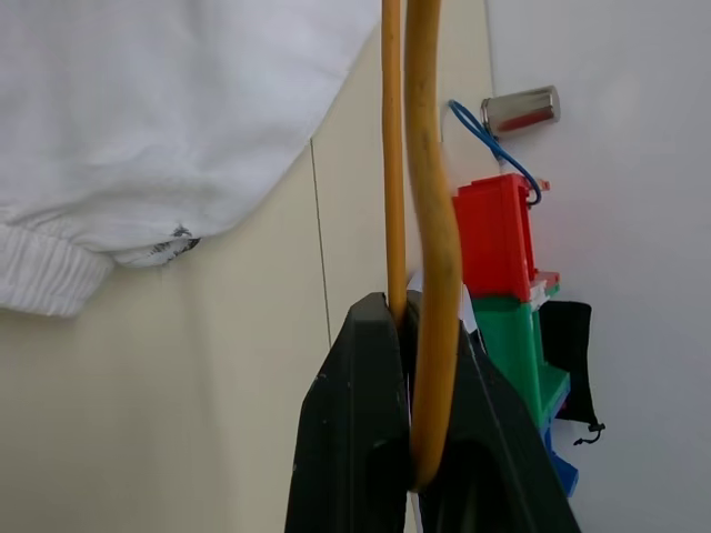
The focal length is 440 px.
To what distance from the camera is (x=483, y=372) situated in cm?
6.7

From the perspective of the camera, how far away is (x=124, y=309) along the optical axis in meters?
0.176

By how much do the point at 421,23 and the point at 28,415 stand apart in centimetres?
17.2

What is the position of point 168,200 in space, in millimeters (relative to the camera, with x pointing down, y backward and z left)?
(-27, -174, 72)

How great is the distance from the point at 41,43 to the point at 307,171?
0.152 meters

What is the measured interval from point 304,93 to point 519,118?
389 mm

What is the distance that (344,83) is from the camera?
0.318m

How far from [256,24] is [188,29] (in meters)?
0.048

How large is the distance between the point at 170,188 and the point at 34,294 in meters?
0.063

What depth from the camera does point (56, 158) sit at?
14.8 centimetres

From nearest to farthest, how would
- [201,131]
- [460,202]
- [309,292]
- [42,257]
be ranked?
[42,257]
[201,131]
[309,292]
[460,202]

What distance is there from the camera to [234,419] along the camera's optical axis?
0.219 meters

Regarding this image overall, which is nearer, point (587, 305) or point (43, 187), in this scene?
point (43, 187)

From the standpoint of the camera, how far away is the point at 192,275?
20.4 centimetres

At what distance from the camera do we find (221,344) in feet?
0.706

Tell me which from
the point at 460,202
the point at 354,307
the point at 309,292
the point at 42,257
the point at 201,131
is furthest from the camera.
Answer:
the point at 460,202

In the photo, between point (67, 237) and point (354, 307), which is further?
point (67, 237)

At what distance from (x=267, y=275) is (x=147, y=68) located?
0.115m

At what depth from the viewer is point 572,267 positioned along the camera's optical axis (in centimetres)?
55.7

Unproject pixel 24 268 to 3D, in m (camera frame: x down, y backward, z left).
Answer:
(0.000, -0.136, 0.102)

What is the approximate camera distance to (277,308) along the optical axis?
0.813 ft

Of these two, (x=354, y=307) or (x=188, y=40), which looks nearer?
(x=354, y=307)

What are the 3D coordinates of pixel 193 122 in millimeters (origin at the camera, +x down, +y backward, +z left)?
(-64, -192, 69)
